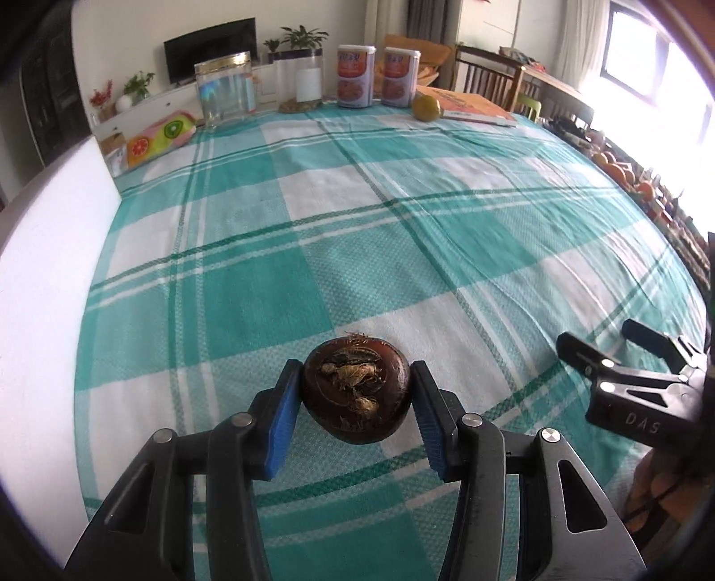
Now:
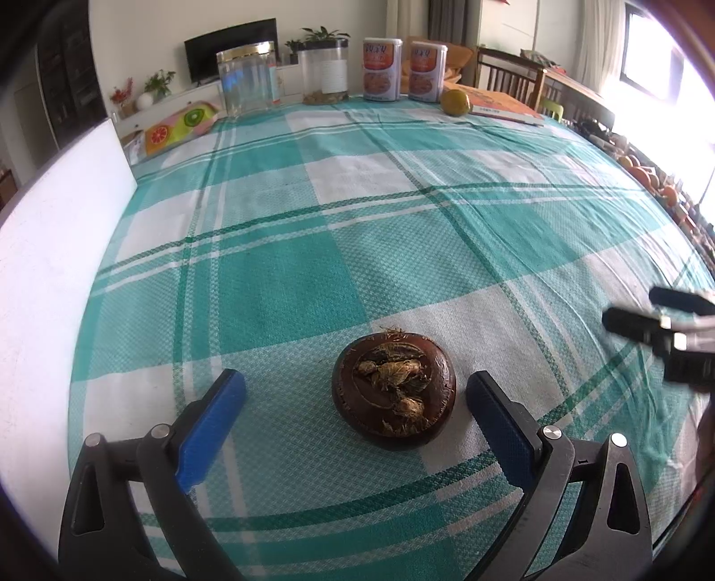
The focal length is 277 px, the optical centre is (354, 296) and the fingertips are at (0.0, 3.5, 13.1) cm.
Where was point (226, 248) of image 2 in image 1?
[209, 264]
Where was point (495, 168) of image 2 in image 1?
[459, 176]
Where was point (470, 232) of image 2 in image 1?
[428, 242]
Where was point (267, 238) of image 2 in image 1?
[245, 255]
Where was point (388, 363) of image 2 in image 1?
[346, 366]
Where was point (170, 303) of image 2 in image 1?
[162, 316]
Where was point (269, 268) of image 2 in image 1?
[247, 283]
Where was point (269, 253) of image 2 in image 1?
[247, 269]
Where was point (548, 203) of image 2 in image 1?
[511, 208]
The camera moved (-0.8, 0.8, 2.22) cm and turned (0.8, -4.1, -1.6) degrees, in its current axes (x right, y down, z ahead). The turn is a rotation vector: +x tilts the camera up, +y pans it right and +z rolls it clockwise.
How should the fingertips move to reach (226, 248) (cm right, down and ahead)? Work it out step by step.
Match in image 1: (209, 264)
Lens distortion: large, but it has little effect on this depth
Corrected for the turn = (209, 264) rotated by (-0.8, 4.1, 1.6) degrees = (234, 265)
Shift in y = 265 - 248 = 17 px
Pixels from centre = 265 - 296 = -31 px
Depth = (focal length · move down - pixels from centre · move ahead) / shift = (277 · 0.8 - (-31) · 2.22) / 17 = (221.6 - (-68.82)) / 17 = 290.42 / 17 = 17.1 cm
Right of the camera ≈ -8.6 cm
Down from the camera ≈ -3.2 cm
From the fingertips = (right, down, depth) - fingertips = (-8.6, -3.2, 17.1) - (0.0, 3.5, 13.1) = (-8.6, -6.7, 4.0) cm
Between the fingers? no
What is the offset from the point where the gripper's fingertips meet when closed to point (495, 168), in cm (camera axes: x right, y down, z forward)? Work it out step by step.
Match in image 1: (459, 176)
Lens distortion: too large to triangulate
Depth ≈ 23.7 cm
Right of the camera ≈ 14.6 cm
Down from the camera ≈ -13.2 cm
From the fingertips = (right, down, depth) - fingertips = (14.6, -13.2, 23.7) - (0.0, 3.5, 13.1) = (14.6, -16.7, 10.6) cm
Between the fingers? no
